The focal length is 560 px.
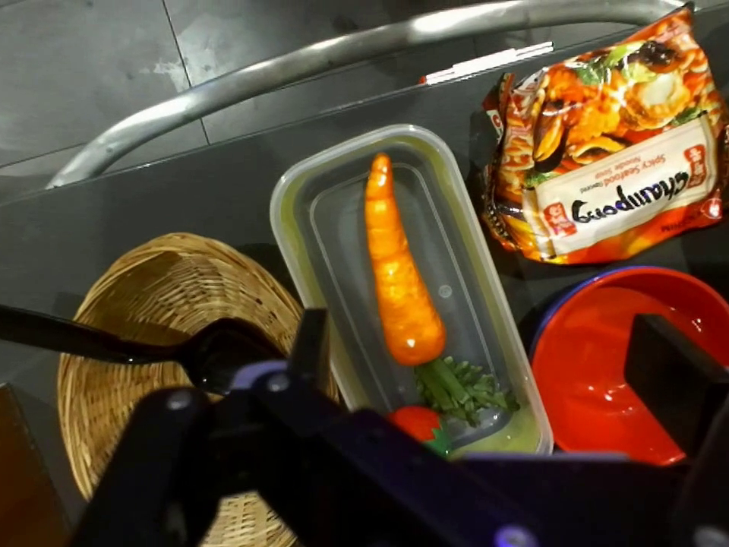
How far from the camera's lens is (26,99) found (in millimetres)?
1196

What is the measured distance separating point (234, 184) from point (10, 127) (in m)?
1.092

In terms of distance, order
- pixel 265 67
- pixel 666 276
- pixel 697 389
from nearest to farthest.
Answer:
1. pixel 697 389
2. pixel 666 276
3. pixel 265 67

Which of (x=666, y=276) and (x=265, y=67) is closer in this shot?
(x=666, y=276)

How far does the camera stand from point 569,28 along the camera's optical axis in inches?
18.04

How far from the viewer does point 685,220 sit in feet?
1.164

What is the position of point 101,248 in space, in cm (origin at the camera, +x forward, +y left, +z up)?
(38.8, 18.1, 1.7)

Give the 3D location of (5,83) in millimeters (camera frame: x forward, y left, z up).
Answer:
(1187, 750, 397)

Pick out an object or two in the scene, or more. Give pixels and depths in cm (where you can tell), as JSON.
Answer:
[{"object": "red fruit", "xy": [415, 419]}, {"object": "tub", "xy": [340, 282], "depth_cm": 39.2}, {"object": "spoon", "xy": [74, 336], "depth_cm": 33.7}, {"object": "basket", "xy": [180, 293], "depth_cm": 37.7}]

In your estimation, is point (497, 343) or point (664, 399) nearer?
point (664, 399)

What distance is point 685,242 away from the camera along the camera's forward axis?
390 millimetres

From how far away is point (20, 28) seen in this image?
1165 millimetres

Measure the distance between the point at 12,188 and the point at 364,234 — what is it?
1.158 meters

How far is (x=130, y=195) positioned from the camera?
0.381 meters

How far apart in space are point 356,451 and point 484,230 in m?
0.320

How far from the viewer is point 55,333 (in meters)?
0.336

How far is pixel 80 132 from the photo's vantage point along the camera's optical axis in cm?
121.5

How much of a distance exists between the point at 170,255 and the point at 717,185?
348 mm
